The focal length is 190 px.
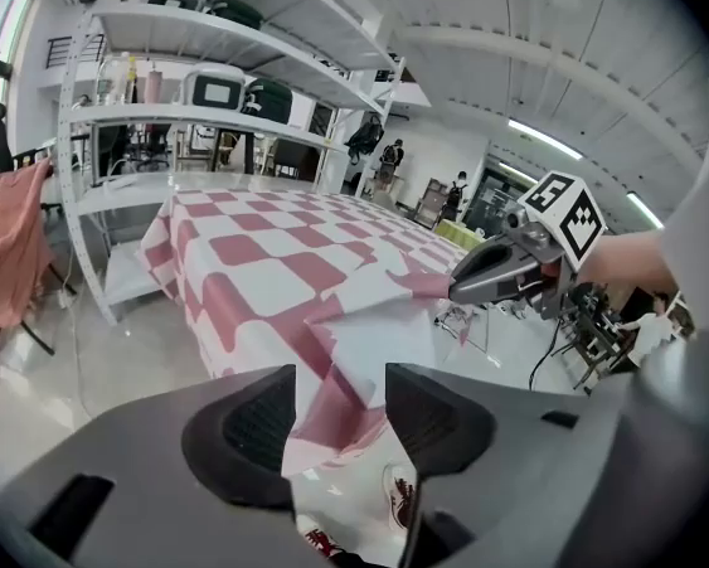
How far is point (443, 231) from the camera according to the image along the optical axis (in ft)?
6.180

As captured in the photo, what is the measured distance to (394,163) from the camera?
4286 millimetres

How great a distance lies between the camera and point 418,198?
15.537 feet

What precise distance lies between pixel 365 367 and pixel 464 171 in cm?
529.9

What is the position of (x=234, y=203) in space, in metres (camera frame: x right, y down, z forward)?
(-0.276, -0.186, 0.369)

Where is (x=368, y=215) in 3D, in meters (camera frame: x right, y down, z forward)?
(0.049, -0.231, 0.623)

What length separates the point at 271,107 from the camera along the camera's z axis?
0.750 m

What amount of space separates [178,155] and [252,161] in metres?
0.756

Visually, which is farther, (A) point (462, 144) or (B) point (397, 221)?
(A) point (462, 144)

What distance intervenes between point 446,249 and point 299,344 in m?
0.578

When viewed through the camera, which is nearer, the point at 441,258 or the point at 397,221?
the point at 441,258

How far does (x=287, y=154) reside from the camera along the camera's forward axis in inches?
82.17

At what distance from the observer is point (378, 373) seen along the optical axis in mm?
159

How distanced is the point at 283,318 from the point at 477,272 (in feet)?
0.721

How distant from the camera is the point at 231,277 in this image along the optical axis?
0.186 m

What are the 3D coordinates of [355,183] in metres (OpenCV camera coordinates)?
(0.069, -3.123, 5.436)

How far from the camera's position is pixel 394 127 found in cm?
404.6

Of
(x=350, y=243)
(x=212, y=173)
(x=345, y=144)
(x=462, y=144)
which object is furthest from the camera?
(x=462, y=144)

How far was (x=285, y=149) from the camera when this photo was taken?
203.1cm

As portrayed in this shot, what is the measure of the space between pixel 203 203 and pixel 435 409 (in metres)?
0.496

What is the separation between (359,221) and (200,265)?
1.409 ft

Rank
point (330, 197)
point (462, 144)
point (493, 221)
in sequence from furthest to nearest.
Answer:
point (493, 221) > point (462, 144) > point (330, 197)
